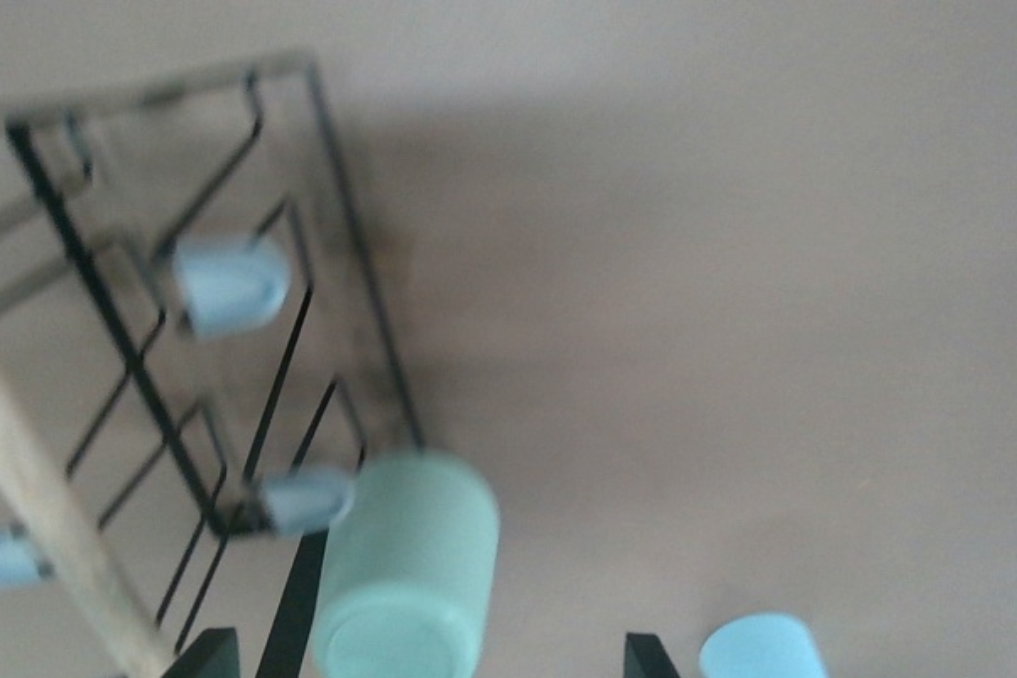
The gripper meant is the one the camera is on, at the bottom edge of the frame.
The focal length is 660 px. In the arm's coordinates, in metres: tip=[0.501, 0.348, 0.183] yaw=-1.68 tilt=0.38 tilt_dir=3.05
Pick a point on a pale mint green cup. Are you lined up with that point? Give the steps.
Pale mint green cup: pixel (411, 557)
Going straight down, the gripper lands at: (451, 350)
Error right in the picture ≈ -0.015 m
Error up in the picture ≈ -0.038 m
Picture right, in the arm's axes = (cos(yaw), sin(yaw)) = (cos(-1.68), sin(-1.68)) = (-0.109, -0.994)
Picture up, in the arm's axes = (-sin(yaw), cos(yaw)) = (0.994, -0.109)
Move = error right * picture right + error up * picture up = -0.015 * (-0.109, -0.994) + (-0.038) * (0.994, -0.109) = (-0.036, 0.019) m
Target = tip + move = (0.501, 0.348) + (-0.036, 0.019) = (0.465, 0.367) m
Distance to move = sqrt((-0.036)^2 + 0.019^2) = 0.041 m
Lined up (within 0.02 m)? 0.041 >= 0.02, so no
